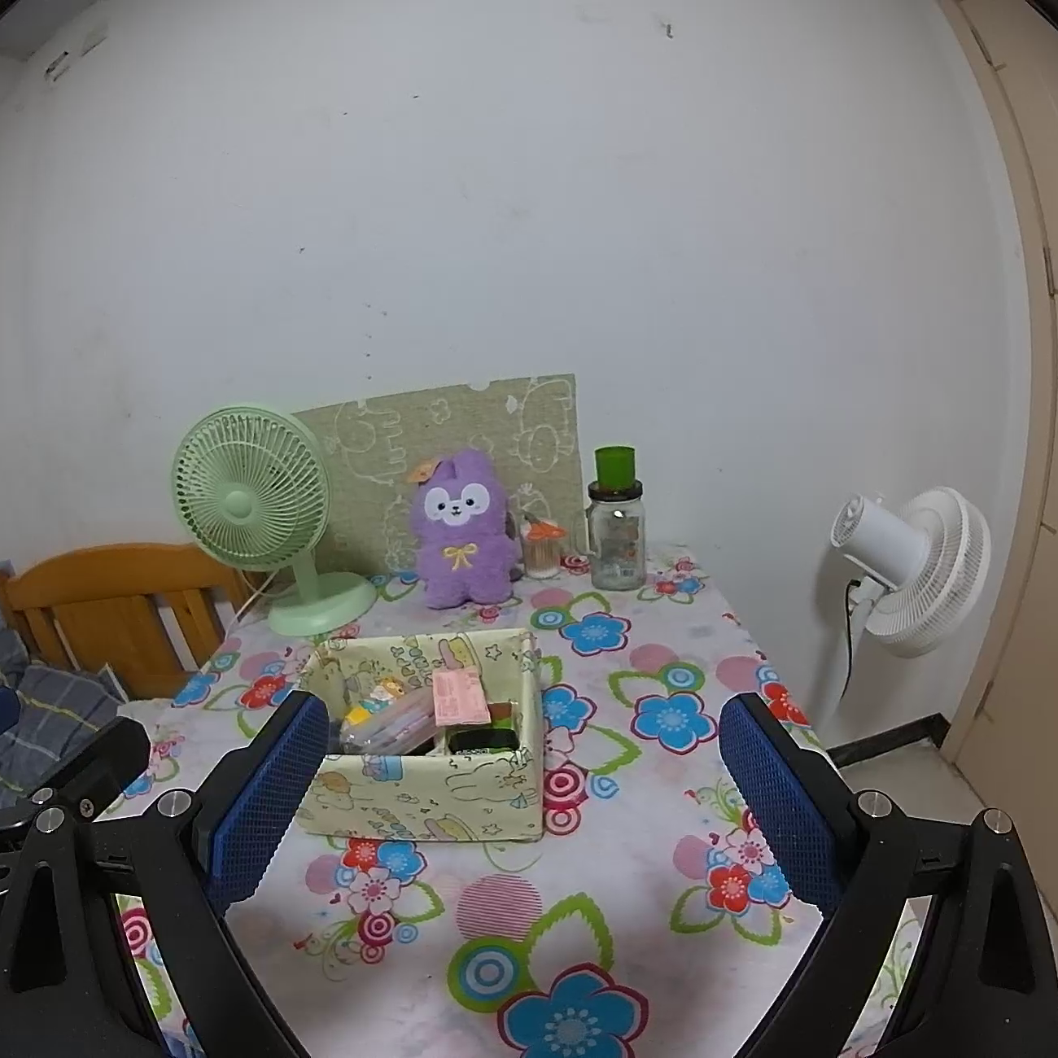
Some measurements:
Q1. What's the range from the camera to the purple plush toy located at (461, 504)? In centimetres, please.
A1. 67.5

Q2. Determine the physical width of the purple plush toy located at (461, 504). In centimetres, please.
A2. 12.5

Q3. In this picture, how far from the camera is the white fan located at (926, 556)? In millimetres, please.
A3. 585

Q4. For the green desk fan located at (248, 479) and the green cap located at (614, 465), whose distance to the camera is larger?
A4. green cap

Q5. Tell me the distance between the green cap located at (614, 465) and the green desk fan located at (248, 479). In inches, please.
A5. 17.4

